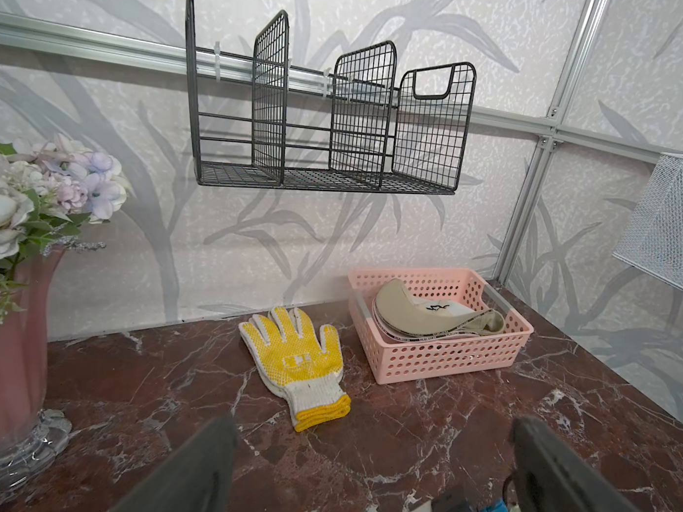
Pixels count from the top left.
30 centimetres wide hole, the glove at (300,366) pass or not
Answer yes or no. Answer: Yes.
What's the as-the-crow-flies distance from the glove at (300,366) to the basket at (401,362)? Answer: Approx. 15.5 centimetres.
